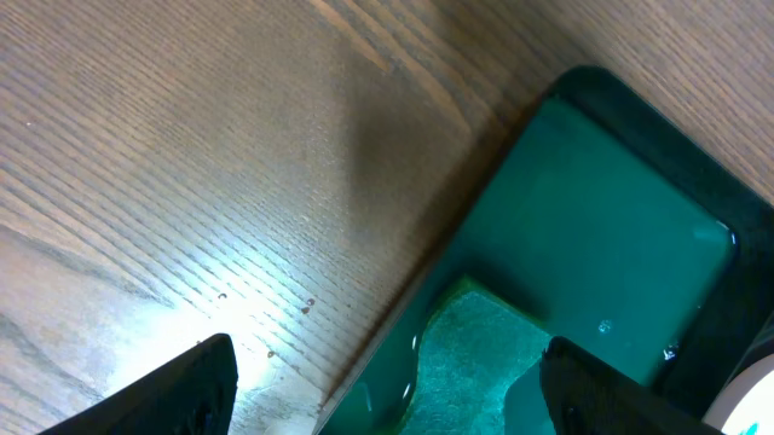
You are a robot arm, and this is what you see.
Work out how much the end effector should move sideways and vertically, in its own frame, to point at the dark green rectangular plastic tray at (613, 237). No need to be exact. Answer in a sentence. Aligning the claw with the dark green rectangular plastic tray at (613, 237) in gripper coordinates takes 15 cm right and 5 cm down.
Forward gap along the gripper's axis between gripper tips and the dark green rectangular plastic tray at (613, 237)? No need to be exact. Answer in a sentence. To be level with the dark green rectangular plastic tray at (613, 237), the gripper must still advance 15 cm.
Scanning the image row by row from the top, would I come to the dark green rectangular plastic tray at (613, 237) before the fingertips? Yes.
